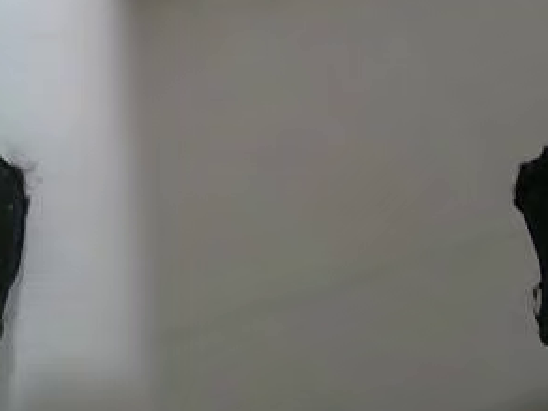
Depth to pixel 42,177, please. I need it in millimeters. Roughly 106 millimeters.
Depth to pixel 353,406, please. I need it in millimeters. Roughly 904 millimeters.
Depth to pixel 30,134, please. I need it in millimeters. Roughly 106 millimeters.
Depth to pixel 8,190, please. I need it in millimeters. Roughly 97 millimeters.
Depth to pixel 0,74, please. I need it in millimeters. Roughly 105 millimeters.
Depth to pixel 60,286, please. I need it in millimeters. Roughly 106 millimeters.
